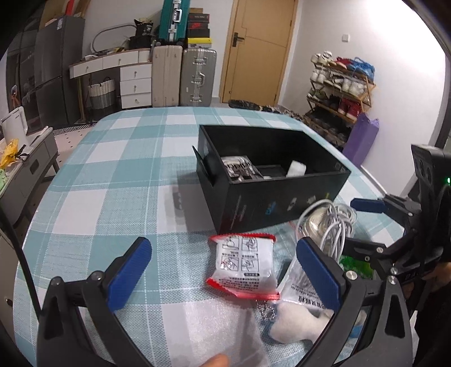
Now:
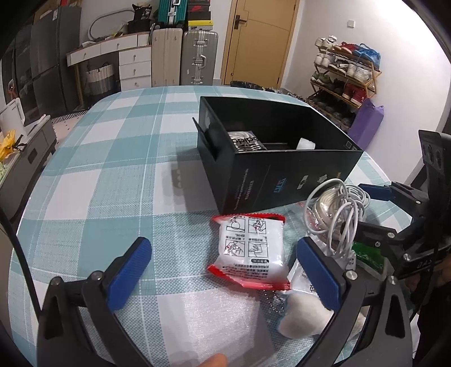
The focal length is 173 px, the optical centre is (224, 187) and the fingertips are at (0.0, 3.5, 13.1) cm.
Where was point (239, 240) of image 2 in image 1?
[234, 257]
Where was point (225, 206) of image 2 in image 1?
[221, 227]
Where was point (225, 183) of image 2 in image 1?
[221, 207]
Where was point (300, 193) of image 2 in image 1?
[290, 214]
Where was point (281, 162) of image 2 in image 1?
[271, 188]
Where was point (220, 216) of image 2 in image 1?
[217, 236]
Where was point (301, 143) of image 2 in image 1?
[293, 166]
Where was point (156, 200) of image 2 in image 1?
[160, 220]
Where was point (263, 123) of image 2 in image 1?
[257, 148]
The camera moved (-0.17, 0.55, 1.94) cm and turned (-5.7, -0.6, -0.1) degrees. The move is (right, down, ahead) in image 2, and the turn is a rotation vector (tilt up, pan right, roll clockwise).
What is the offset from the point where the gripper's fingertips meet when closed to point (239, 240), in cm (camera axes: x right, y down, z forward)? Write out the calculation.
In image 1: (234, 257)
Lens distortion: small
Without the rotation = (234, 257) rotated by (5.7, 0.6, 0.1) degrees = (235, 238)
Shift in x = 235 − 239 = -4 px, too small to triangulate
Depth by eye ≈ 12.0 cm
Right of the camera = (x − centre x) × depth / focal length = (239 − 224) × 12.0 / 173 = 1.0 cm
Down from the camera = (y − centre y) × depth / focal length = (240 − 187) × 12.0 / 173 = 3.7 cm
From the fingertips = (right, down, depth) − fingertips = (1.0, 3.7, 12.0) − (0.0, 3.5, 13.1) = (1.0, 0.2, -1.1) cm
Between the fingers? yes
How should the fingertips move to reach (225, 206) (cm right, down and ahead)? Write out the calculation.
In image 1: (221, 227)
Lens distortion: small
Without the rotation = (221, 227) rotated by (5.7, 0.6, 0.1) degrees = (223, 209)
Shift in y = 209 − 206 = 3 px, too small to triangulate
Depth by eye ≈ 14.5 cm
Right of the camera = (x − centre x) × depth / focal length = (225 − 224) × 14.5 / 173 = 0.1 cm
Down from the camera = (y − centre y) × depth / focal length = (206 − 187) × 14.5 / 173 = 1.6 cm
From the fingertips = (right, down, depth) − fingertips = (0.1, 1.6, 14.5) − (0.0, 3.5, 13.1) = (0.1, -1.9, 1.4) cm
Between the fingers? no
